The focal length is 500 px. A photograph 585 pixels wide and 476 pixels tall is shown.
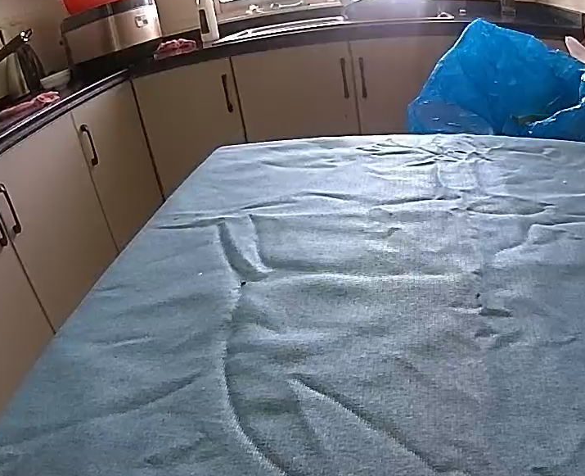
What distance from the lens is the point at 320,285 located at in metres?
0.353

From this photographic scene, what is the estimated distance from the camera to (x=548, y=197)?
434mm

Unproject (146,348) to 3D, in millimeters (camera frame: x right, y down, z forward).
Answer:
(-98, 70, 318)

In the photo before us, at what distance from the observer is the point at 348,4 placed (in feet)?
5.164

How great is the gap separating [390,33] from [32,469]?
56.86 inches

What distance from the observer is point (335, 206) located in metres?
0.465

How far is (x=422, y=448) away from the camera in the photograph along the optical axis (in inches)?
8.60

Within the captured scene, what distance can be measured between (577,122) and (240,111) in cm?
115.8

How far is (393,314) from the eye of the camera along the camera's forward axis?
1.025ft

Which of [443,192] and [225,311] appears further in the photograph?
[443,192]

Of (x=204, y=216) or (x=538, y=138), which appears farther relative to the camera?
(x=538, y=138)

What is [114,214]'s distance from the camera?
4.915ft

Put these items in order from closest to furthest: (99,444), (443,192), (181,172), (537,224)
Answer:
1. (99,444)
2. (537,224)
3. (443,192)
4. (181,172)

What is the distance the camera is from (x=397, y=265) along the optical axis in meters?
0.362

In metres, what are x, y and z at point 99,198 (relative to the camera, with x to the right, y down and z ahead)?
(-0.567, -0.136, 1.417)

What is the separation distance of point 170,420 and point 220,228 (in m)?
0.224

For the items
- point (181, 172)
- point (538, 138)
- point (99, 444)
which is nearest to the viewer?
point (99, 444)

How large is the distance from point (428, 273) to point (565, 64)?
2.166 feet

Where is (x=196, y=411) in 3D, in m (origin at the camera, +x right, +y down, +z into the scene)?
(-0.054, 0.094, 0.262)

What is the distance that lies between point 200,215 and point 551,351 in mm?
341

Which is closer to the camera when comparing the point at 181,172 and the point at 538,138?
the point at 538,138

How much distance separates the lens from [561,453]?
0.655 feet

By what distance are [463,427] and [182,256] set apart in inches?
10.92
